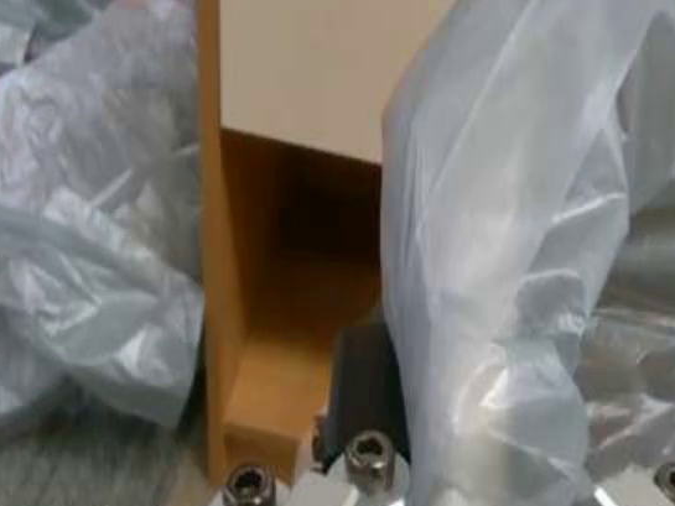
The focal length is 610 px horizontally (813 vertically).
Of the point at (143, 123) and the point at (204, 22), the more remote from the camera is the point at (143, 123).
The point at (299, 11) sits 339 millimetres from the camera.
Depth comparison of the point at (151, 485) and the point at (82, 266): the farther is the point at (151, 485).
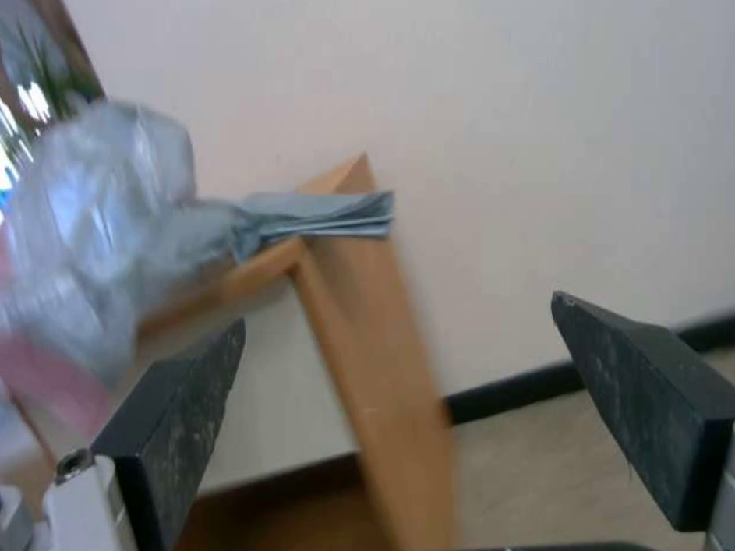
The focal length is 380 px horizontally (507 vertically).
Of the point at (261, 383) and the point at (657, 100), the more remote from the camera is the point at (657, 100).
The point at (360, 260) sits 469 millimetres from the camera.
Depth comparison of the point at (330, 224) and the point at (673, 284): the farther is the point at (673, 284).
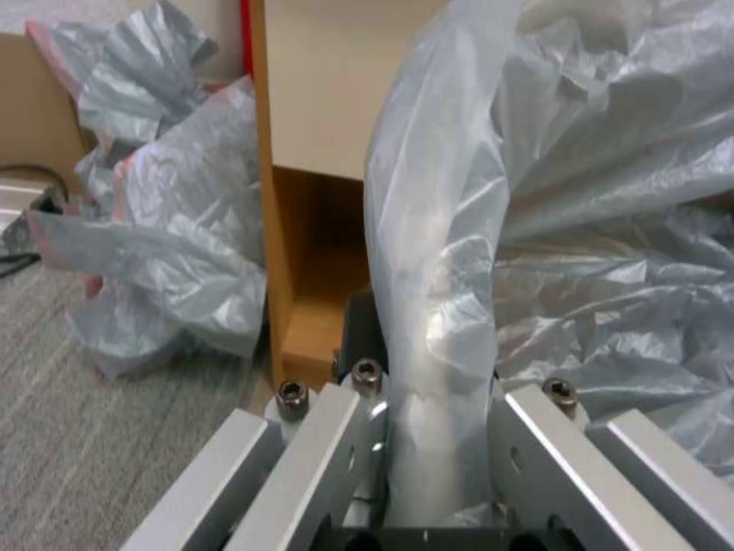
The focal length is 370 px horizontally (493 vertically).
Of the point at (219, 171) and the point at (355, 165), the more remote from the camera is the point at (219, 171).
The point at (70, 513) sits 414 millimetres from the camera.
Depth comparison of the point at (34, 384) and the point at (258, 52): the farther is the point at (34, 384).
